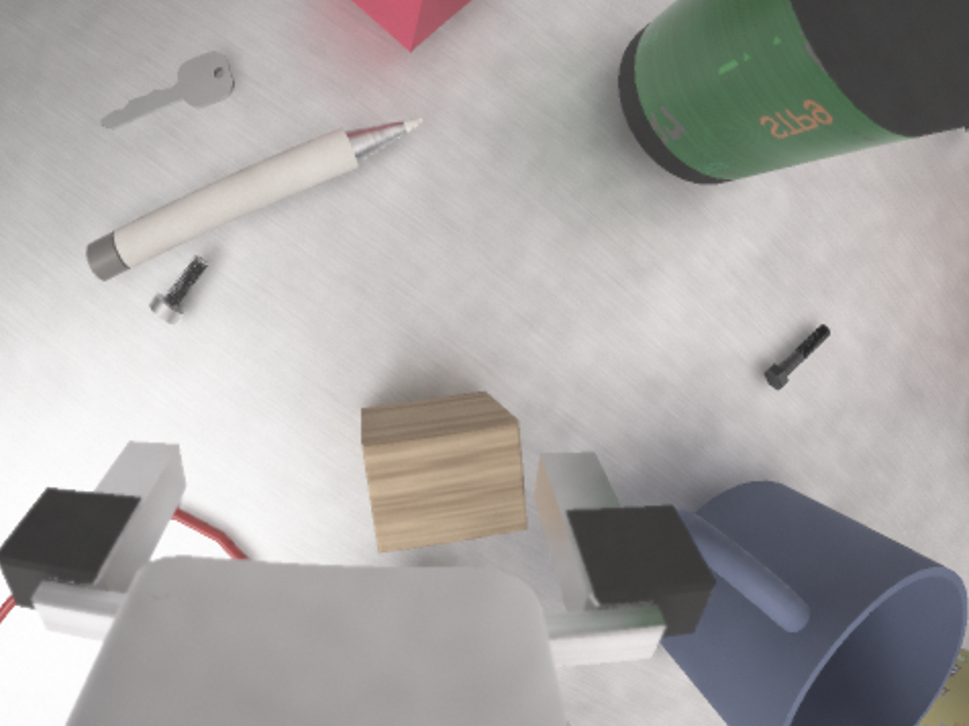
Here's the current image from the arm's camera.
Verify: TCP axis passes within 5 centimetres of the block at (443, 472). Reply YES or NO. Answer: YES.
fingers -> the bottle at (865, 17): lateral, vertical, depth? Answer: Right by 10.2 centimetres; up by 10.6 centimetres; back by 1.2 centimetres.
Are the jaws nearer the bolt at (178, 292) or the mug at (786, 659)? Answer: The bolt.
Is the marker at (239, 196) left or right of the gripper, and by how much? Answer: Left by 4.1 centimetres.
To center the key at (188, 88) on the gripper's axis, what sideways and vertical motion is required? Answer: Left by 6.3 centimetres; up by 8.8 centimetres.
